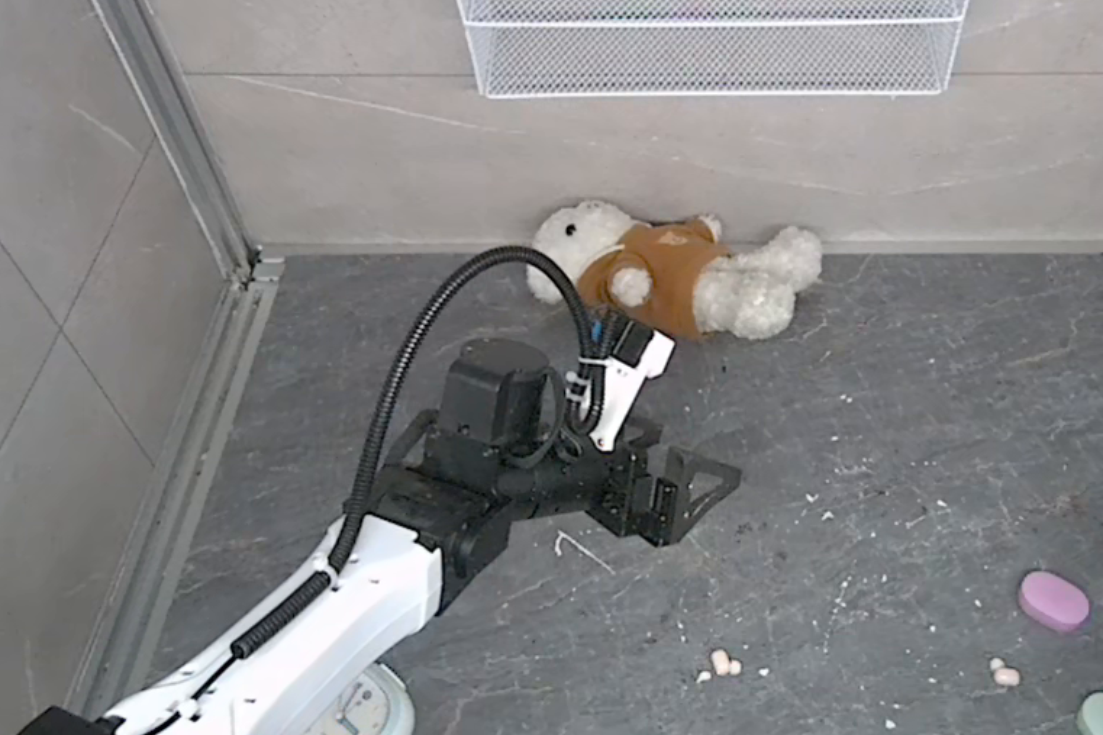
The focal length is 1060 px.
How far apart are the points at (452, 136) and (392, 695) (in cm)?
58.5
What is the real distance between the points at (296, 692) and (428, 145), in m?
0.769
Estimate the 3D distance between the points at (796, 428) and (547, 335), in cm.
29.2
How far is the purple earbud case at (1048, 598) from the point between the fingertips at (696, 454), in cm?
36.2
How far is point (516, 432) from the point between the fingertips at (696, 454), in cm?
18.9
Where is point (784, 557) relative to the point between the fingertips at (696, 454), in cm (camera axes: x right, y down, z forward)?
8.2, 11.4, 16.9
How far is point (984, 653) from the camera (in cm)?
92.1
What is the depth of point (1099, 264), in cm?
122.9
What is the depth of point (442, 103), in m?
1.114
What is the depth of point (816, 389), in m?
1.111
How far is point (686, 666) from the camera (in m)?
0.916
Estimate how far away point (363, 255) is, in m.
1.234
